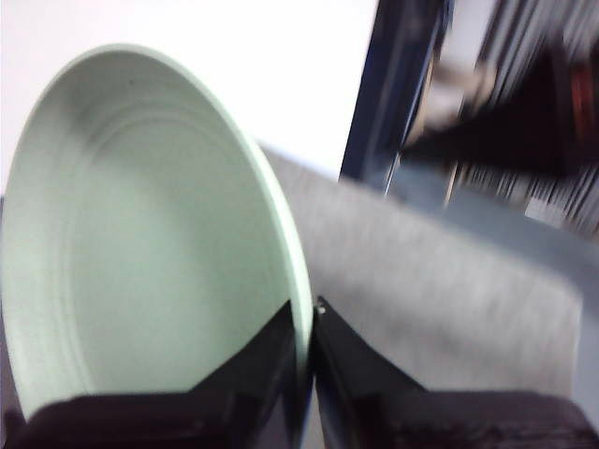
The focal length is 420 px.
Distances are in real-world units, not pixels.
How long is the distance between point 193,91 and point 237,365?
0.11 m

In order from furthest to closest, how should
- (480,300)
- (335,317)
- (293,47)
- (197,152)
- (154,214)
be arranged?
(293,47) > (480,300) > (154,214) > (197,152) > (335,317)

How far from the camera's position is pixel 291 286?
11.5cm

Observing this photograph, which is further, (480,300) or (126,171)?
(480,300)

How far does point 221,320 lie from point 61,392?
0.10 meters

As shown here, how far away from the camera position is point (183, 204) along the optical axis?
0.19 meters

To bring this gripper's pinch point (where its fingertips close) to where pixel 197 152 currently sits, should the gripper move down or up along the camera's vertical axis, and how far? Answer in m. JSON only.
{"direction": "up", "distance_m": 0.057}

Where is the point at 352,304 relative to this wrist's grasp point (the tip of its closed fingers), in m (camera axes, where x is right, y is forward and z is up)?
(0.062, 0.441, -0.080)

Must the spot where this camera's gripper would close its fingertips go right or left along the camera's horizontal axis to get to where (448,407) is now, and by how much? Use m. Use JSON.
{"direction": "right", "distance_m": 0.018}

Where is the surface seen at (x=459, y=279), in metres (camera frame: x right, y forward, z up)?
(0.240, 0.671, -0.085)

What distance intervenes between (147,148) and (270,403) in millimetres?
145

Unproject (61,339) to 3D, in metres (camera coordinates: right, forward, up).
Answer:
(-0.129, 0.225, -0.060)

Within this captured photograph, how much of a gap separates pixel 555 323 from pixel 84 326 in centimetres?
62.5

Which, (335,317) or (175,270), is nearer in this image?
(335,317)

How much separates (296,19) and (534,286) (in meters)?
0.80

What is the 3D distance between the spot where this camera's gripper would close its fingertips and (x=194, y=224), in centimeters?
7.7

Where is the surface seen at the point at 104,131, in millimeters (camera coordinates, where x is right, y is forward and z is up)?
(-94, 199, 44)

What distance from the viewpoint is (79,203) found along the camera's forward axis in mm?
219

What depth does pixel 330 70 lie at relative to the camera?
126.4cm

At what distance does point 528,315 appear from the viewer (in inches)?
24.50

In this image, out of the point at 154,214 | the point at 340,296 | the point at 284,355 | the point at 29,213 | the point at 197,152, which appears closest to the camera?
the point at 284,355

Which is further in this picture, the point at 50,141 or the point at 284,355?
the point at 50,141

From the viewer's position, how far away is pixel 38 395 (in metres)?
0.21

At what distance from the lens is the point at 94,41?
0.65m

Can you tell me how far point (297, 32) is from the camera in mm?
1066

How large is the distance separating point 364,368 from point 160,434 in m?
0.05

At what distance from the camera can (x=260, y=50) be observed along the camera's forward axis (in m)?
0.98
